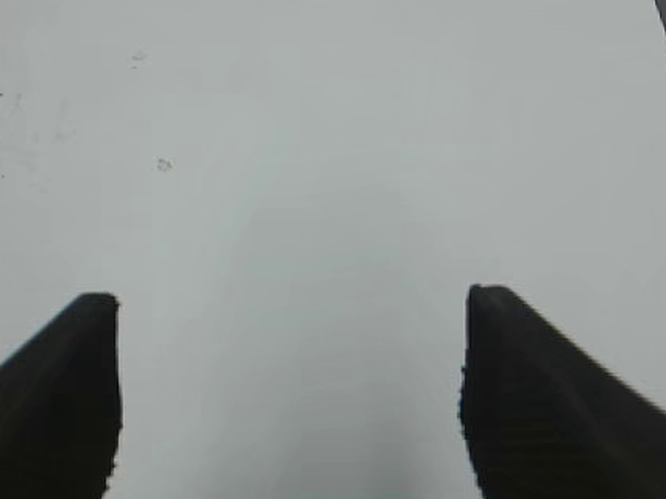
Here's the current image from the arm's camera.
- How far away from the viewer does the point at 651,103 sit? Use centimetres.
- Roughly 49.3 cm.
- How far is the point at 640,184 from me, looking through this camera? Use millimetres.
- 454 mm or so.
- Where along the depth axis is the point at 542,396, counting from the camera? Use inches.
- 3.6 in or so.
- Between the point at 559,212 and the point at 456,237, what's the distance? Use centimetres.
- 6.4 cm
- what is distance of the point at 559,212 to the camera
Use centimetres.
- Maybe 43.5 cm.
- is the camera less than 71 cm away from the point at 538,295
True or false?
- true
